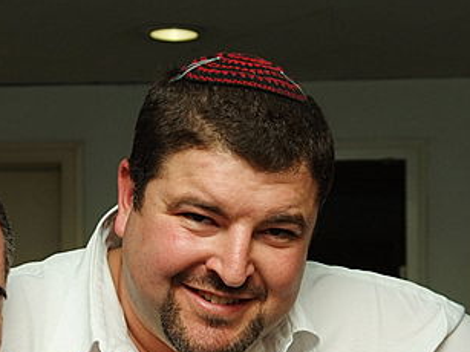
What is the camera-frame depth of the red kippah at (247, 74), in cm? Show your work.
Edges: (171, 77), (309, 98)
Real span across the line of sight ≈ 11.9 cm
Apparent span = sqrt((309 - 171)^2 + (98 - 77)^2) = 140 px
Focal length ≈ 1320 px
Distance = focal length * real span / apparent span = 1320 * 11.9 / 140 = 112.2 cm
